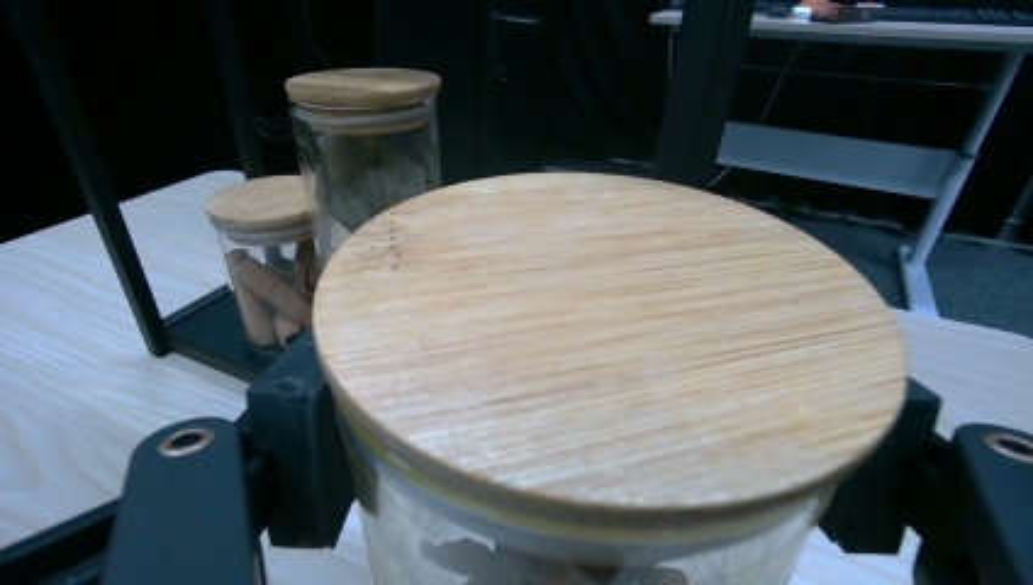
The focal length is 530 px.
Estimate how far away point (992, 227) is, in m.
1.780
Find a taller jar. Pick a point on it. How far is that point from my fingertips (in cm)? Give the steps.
Where the fingertips would meet: pixel (557, 323), depth ≈ 11.2 cm
Taller jar: pixel (364, 115), depth ≈ 21.4 cm
Forward = object depth − fingertip depth = 21.4 − 11.2 = 10.2 cm
Right of the fingertips ≈ -7.0 cm
Down from the fingertips ≈ -7.8 cm
Total distance = √(forward² + right² + down²) = √(10.2² + (-7.0)² + (-7.8)²) = 14.6 cm
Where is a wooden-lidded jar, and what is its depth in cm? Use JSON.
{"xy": [615, 359], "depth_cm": 6.7}
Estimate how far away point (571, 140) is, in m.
2.259
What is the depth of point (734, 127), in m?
1.769
